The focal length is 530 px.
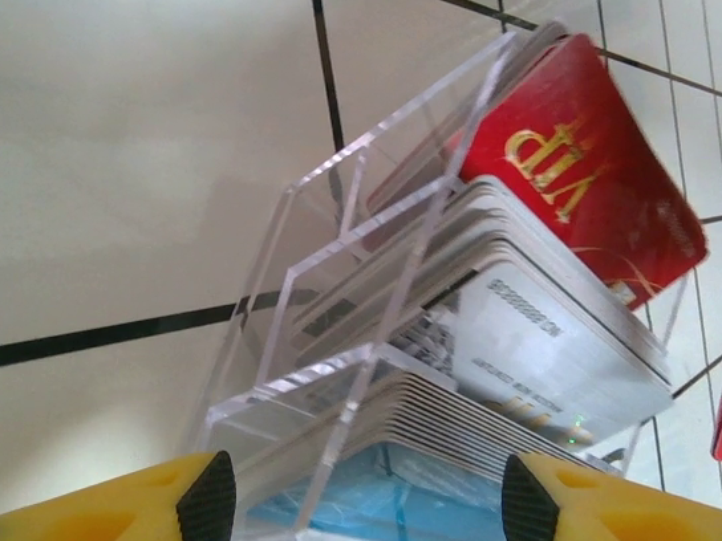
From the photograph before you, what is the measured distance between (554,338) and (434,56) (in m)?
0.124

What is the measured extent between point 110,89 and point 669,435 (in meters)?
0.331

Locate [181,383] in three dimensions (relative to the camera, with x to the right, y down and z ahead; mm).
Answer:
(-41, 26, 119)

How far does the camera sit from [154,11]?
123 mm

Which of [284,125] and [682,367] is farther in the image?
[682,367]

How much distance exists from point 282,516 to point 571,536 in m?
0.052

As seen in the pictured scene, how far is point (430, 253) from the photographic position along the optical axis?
0.098m

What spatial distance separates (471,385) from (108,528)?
0.068 metres

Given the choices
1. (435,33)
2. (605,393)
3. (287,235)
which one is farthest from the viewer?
(435,33)

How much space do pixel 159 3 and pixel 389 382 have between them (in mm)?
103

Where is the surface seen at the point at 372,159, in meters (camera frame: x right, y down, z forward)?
(0.004, -0.034, 0.164)

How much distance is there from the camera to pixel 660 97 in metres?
0.337

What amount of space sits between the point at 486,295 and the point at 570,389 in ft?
0.126

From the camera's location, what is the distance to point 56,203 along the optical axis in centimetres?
10.6

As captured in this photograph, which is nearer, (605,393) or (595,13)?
(605,393)

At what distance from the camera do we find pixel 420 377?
0.092 metres

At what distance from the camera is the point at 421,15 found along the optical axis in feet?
0.611

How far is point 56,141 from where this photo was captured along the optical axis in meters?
0.107

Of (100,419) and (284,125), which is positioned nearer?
(100,419)

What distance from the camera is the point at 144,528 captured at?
64mm

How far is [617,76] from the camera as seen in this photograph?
0.295 meters

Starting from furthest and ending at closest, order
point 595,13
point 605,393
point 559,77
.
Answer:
point 595,13
point 605,393
point 559,77

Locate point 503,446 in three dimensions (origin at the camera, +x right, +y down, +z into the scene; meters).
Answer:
(0.029, 0.035, 0.104)
